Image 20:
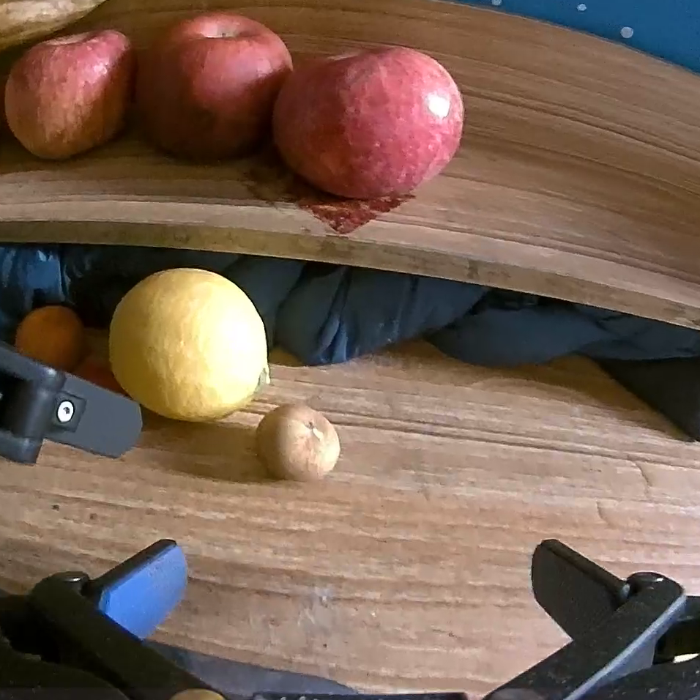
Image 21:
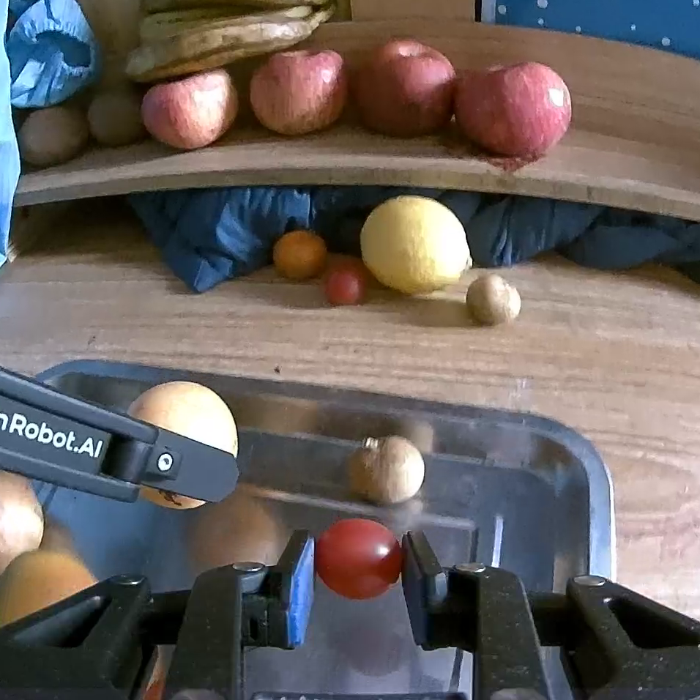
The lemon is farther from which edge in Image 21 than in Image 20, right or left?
Left.
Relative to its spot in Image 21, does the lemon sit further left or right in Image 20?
Left.
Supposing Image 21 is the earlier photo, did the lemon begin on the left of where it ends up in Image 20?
No.
